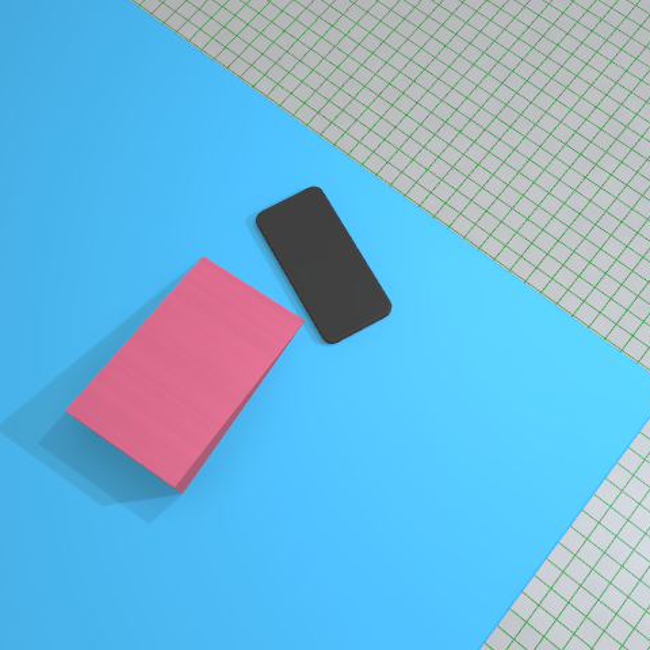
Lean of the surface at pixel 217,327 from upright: 77°
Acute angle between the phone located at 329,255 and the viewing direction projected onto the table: 29°
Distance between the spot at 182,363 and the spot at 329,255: 172 millimetres
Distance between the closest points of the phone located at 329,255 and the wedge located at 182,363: 5 millimetres
